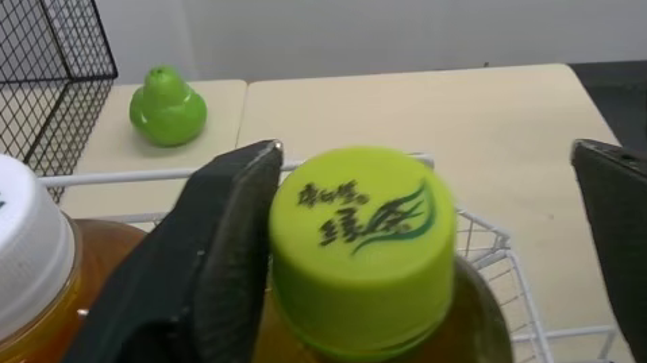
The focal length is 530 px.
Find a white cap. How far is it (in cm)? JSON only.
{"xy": [10, 234], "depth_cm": 7.9}
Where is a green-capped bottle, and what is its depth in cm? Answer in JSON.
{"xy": [382, 335], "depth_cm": 7.6}
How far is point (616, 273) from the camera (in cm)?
8.4
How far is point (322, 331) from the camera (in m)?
0.078
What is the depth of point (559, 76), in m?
0.603
